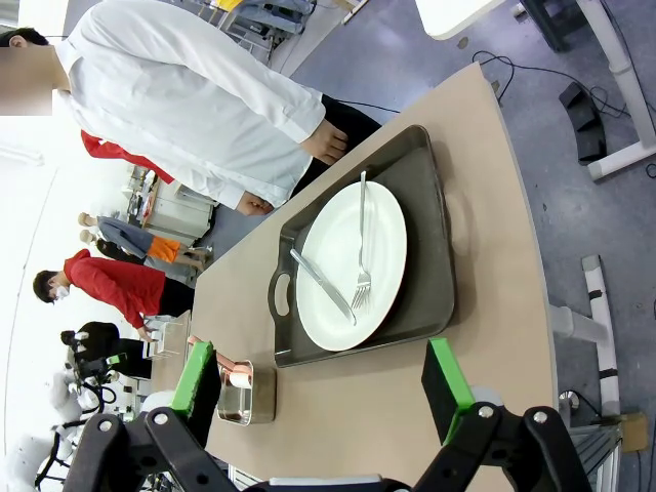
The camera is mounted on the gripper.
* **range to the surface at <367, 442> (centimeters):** 45
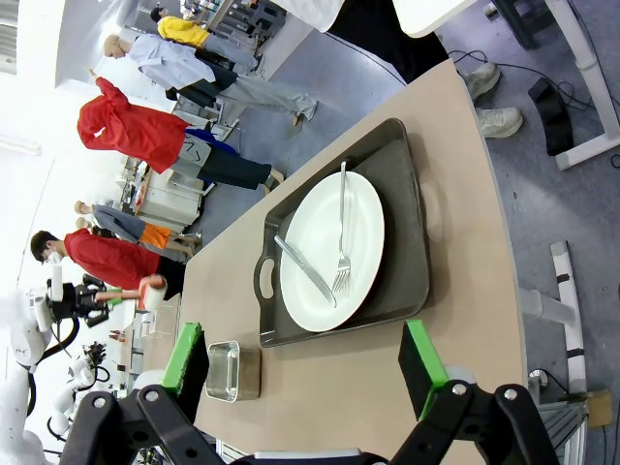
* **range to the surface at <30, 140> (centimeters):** 375
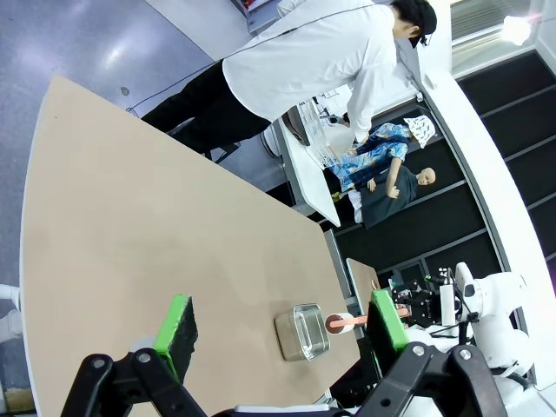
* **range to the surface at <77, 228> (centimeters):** 33
